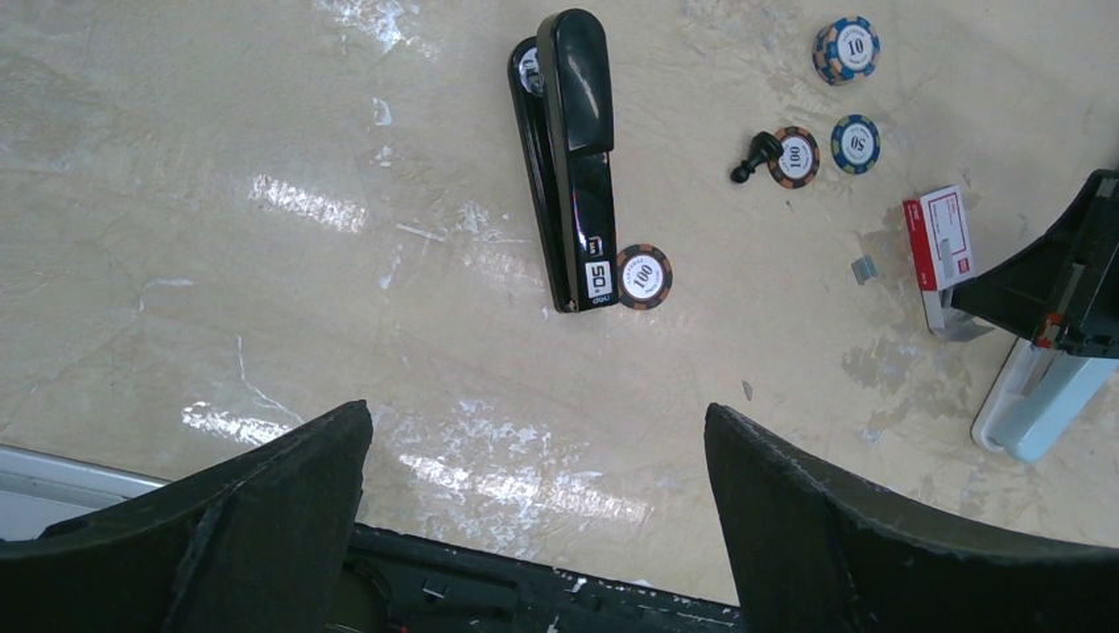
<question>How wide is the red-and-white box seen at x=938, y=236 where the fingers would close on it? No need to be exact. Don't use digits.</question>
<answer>four centimetres</answer>
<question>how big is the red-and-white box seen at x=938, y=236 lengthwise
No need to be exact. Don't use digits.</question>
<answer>seven centimetres</answer>
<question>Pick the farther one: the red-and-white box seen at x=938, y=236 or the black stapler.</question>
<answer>the red-and-white box</answer>
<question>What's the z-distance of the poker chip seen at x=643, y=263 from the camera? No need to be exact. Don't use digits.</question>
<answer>thirty-four centimetres</answer>
